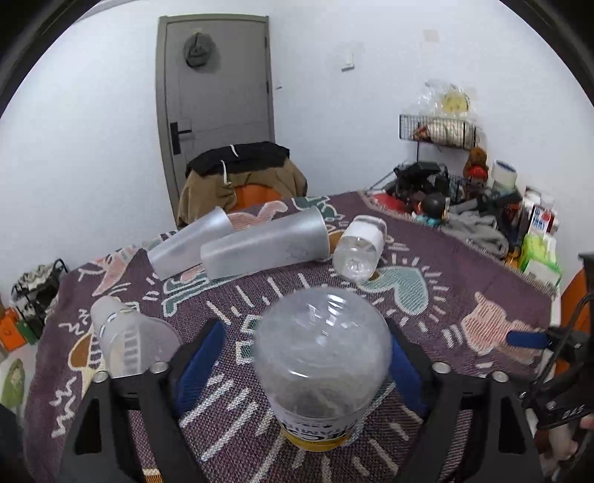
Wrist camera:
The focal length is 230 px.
Is the frosted plastic cup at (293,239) too big across to fit between gripper fingers set to 4.1 inches? Answer in JSON.
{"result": false}
With respect to the purple patterned cloth at (454,301), what is the relative position of the frosted plastic cup at (293,239) along the camera's left/right, up/down and forward/back axes? Answer in inches. Use signs: + is right and up and forward. Answer in JSON.
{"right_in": -8.7, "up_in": 3.4, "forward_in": 2.3}
